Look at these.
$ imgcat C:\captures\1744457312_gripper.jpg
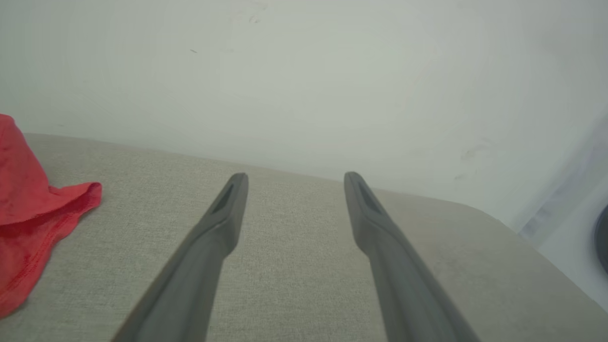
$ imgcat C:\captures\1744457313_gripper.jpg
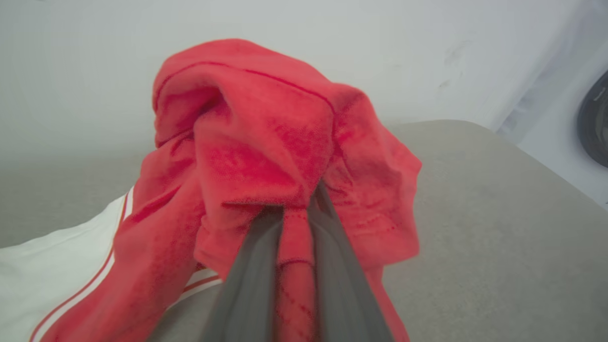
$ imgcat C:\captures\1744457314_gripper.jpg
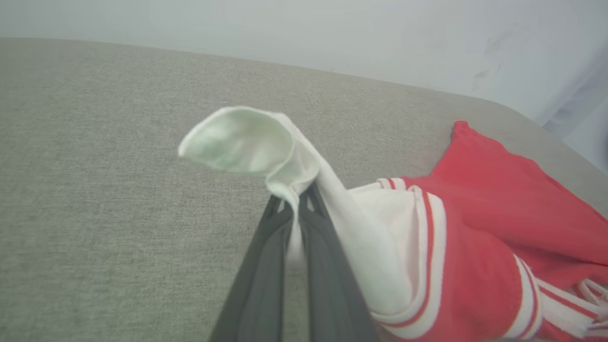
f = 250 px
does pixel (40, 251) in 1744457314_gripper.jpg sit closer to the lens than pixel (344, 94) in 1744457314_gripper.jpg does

Yes.

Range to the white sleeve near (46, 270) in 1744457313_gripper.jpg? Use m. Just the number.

0.189

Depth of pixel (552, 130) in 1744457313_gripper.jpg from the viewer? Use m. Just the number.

0.874

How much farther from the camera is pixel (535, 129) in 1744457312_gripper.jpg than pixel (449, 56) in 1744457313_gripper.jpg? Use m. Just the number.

0.141

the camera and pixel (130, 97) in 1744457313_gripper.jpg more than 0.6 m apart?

No.

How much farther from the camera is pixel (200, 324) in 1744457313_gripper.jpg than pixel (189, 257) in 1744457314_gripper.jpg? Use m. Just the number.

0.037

